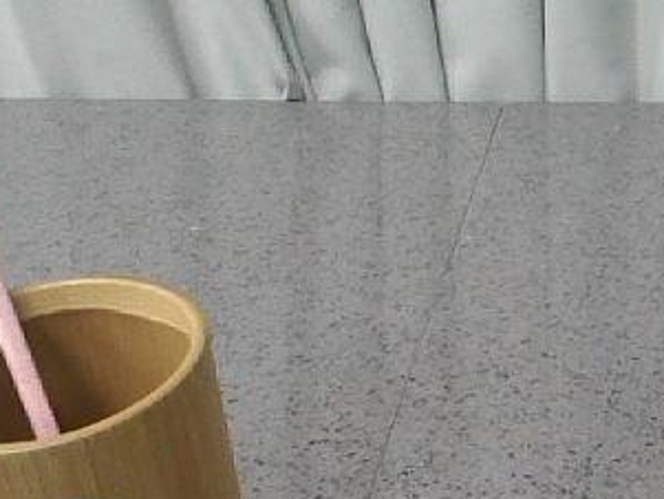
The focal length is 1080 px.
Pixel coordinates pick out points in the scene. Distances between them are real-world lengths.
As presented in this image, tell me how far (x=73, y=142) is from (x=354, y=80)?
7.81 inches

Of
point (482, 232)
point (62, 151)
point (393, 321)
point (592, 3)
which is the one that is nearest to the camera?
point (393, 321)

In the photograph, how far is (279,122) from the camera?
77.3cm

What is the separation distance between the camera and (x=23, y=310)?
33.2 cm

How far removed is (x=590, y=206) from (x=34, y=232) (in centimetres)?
32.4

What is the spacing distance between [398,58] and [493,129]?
0.096m

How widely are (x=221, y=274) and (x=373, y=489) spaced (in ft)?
0.655

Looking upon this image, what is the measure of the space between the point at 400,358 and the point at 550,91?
0.324 metres

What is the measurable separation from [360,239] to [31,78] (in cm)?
37.1

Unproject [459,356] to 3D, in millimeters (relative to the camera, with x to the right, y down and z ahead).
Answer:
(59, 49, 497)

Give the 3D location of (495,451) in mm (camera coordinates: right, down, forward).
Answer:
(66, 82, 435)

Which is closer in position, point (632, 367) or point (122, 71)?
point (632, 367)

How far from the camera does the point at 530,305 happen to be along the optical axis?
1.728 feet

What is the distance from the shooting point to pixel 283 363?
512 millimetres

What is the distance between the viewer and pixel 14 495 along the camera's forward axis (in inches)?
10.64

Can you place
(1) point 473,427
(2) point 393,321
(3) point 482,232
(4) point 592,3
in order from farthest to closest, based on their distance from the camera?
(4) point 592,3, (3) point 482,232, (2) point 393,321, (1) point 473,427

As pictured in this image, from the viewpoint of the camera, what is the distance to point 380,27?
0.765m

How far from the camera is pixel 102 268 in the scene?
614mm

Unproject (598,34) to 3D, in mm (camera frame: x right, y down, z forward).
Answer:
(181, -146, 726)

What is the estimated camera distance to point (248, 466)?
447mm

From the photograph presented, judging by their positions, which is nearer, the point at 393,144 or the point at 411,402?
the point at 411,402

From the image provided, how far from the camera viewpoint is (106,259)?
624mm

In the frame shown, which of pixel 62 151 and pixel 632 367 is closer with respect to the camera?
pixel 632 367
